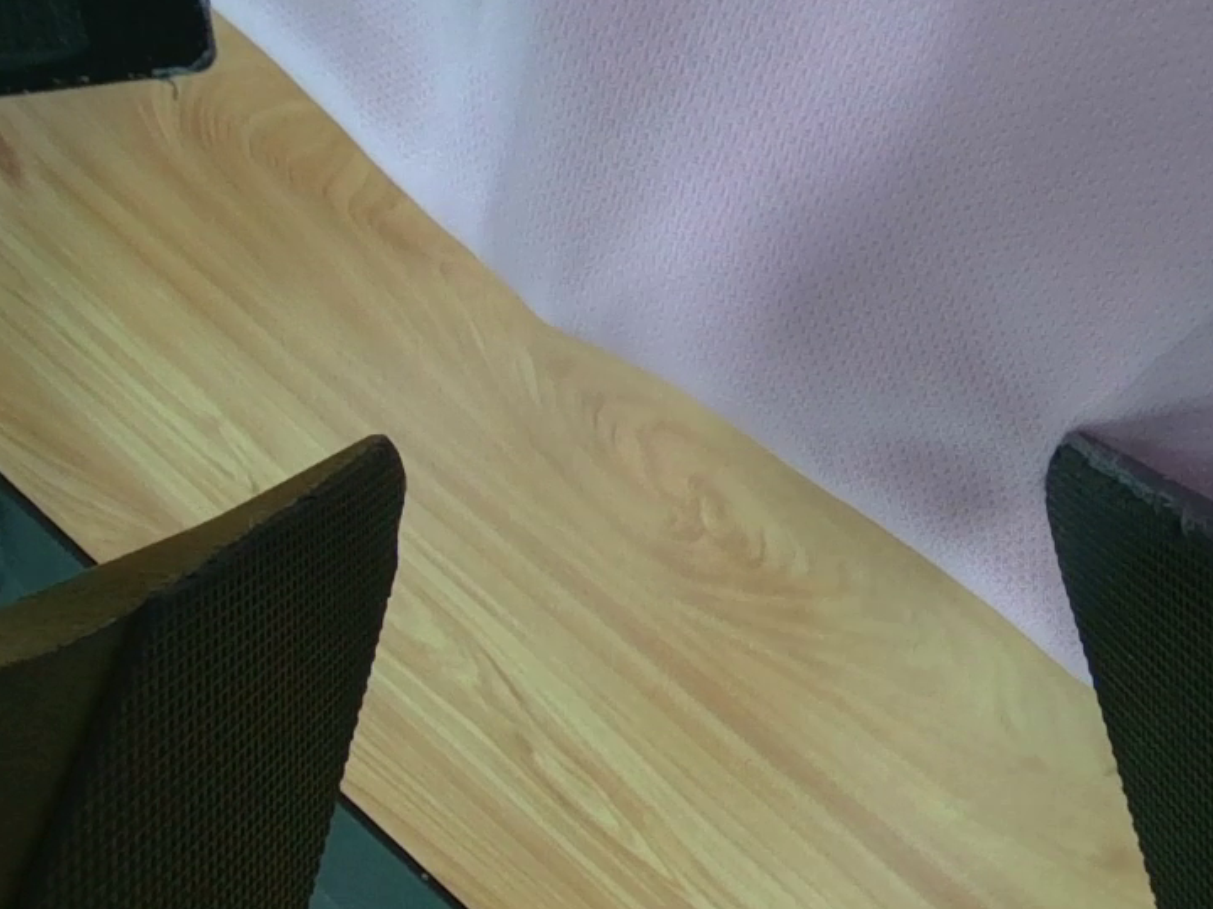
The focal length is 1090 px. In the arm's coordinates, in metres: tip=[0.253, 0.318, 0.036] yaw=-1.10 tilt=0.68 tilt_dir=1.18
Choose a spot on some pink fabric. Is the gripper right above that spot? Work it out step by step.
Pink fabric: at (1181, 85)
Spot straight below the gripper: (807, 382)
Gap right in the picture ≈ 0.049 m
Gap up in the picture ≈ 0.050 m
Picture right, in the arm's axes = (cos(yaw), sin(yaw)) = (cos(-1.10), sin(-1.10)) = (0.454, -0.891)
Picture up, in the arm's axes = (-sin(yaw), cos(yaw)) = (0.891, 0.454)
Move = gap right × picture right + gap up × picture up = 0.049 × (0.454, -0.891) + 0.050 × (0.891, 0.454) = (0.067, -0.021) m
New position = tip + move = (0.253, 0.318) + (0.067, -0.021) = (0.320, 0.297) m
Distance to move = √(0.067² + (-0.021)²) = 0.070 m
Lined up (within 0.02 m)? 0.070 ≥ 0.02, so no
